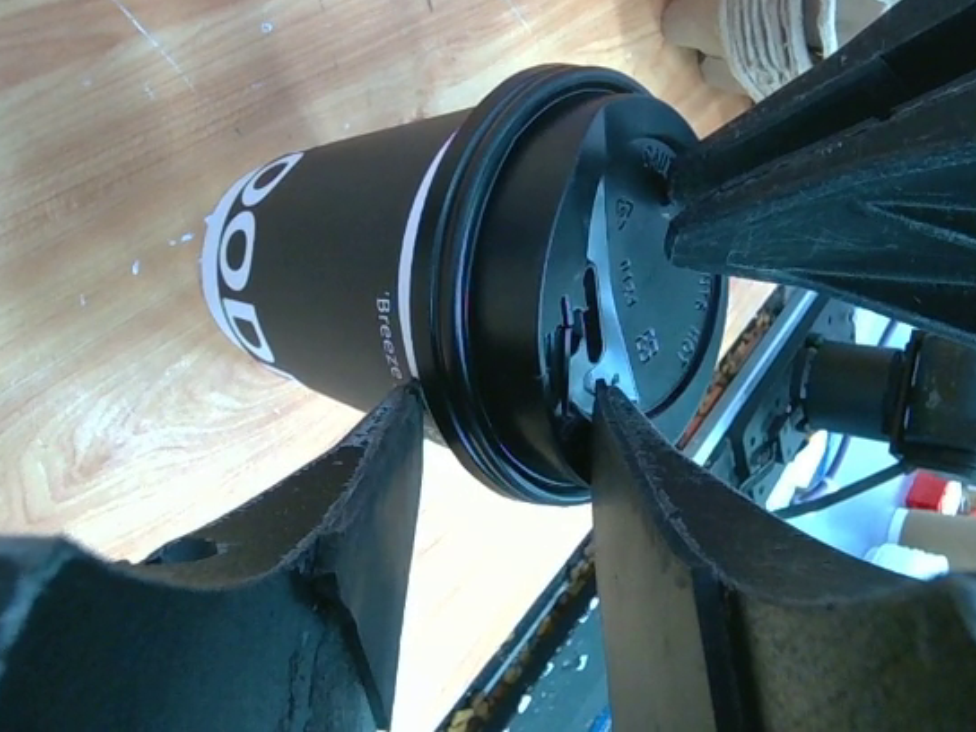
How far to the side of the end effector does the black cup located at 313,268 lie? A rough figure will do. 4cm left
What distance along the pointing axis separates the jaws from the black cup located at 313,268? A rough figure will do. 3cm
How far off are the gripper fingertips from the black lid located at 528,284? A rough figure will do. 3cm
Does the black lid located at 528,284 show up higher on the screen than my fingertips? yes
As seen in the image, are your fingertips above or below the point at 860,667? above
